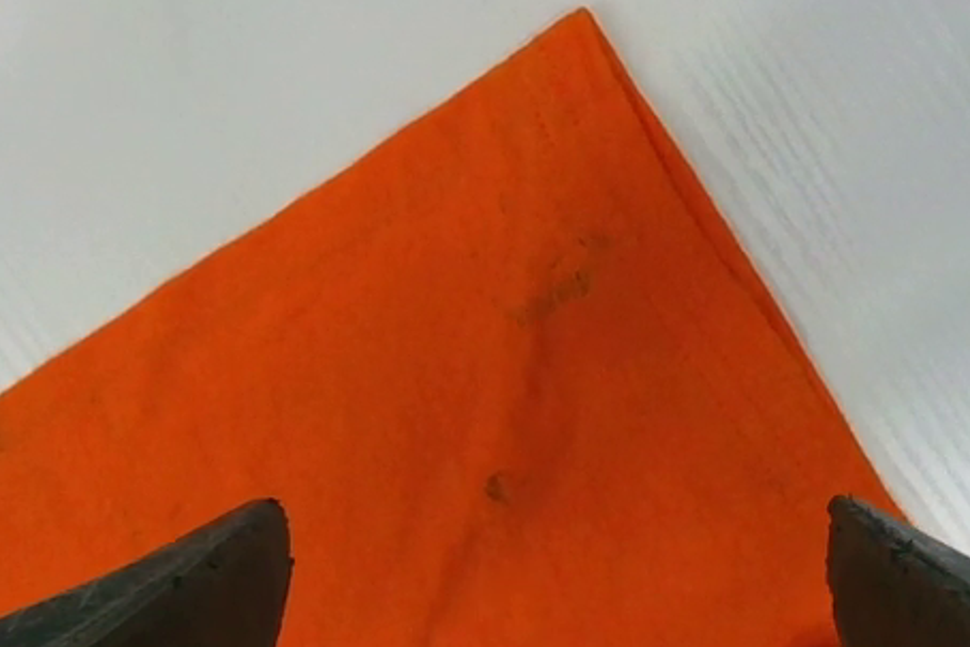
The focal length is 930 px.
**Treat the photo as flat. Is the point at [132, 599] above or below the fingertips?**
The point at [132, 599] appears below the fingertips in the photo.

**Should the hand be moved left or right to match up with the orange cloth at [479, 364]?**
The answer is left.

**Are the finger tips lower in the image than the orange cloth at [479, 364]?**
Yes.

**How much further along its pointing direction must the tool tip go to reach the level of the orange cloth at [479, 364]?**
0.069 m from the fingertips.

